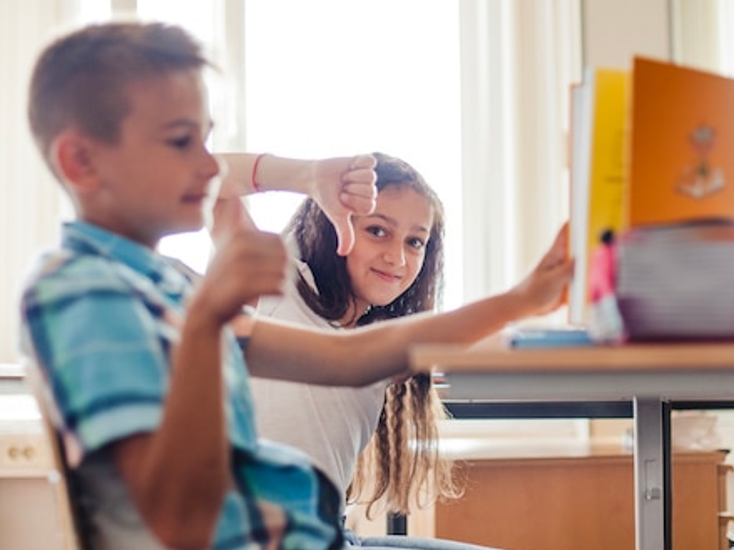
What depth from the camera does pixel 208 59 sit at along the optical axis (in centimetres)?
105

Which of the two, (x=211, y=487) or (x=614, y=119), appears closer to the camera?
(x=211, y=487)

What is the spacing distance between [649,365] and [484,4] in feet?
9.92

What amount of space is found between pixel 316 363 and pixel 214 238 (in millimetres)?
214

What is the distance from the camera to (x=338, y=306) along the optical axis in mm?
1944

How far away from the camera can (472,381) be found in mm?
966

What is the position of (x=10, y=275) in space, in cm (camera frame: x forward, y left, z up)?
(365, 110, 0)

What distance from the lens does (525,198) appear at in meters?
3.68

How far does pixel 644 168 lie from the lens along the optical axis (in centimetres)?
107

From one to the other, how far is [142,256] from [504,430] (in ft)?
9.18

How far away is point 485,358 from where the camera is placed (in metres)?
0.93

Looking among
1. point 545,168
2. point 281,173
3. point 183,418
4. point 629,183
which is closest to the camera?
point 183,418

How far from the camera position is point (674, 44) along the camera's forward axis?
3.67m

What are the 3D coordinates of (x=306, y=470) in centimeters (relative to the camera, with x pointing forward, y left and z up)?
(102, 5, -17)

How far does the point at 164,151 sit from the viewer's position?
100cm

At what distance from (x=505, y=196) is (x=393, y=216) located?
5.80ft

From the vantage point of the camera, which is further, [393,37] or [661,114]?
[393,37]

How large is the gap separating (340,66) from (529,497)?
5.54 ft

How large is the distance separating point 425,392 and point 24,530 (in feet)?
6.52

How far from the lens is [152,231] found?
1.02m

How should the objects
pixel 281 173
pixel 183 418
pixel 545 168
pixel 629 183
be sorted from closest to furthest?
pixel 183 418 → pixel 629 183 → pixel 281 173 → pixel 545 168

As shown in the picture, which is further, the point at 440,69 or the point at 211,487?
the point at 440,69

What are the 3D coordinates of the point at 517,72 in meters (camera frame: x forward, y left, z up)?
(3.70, -0.48, 0.65)
